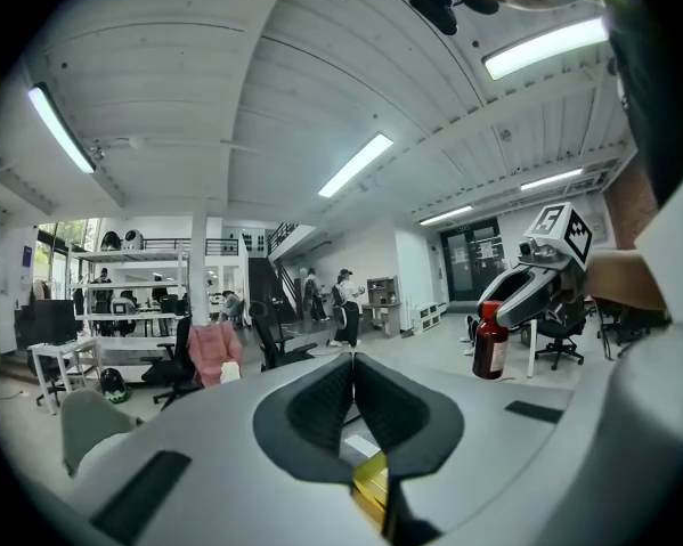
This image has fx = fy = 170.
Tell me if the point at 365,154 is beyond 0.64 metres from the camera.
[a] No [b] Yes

b

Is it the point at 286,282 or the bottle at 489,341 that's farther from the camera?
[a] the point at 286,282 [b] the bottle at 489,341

a

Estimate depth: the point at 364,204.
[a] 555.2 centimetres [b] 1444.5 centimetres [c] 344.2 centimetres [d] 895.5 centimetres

c

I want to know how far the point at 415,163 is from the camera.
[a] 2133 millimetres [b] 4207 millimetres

a

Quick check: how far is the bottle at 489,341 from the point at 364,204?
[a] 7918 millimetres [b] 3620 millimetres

b

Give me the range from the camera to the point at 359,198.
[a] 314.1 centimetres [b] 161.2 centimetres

a

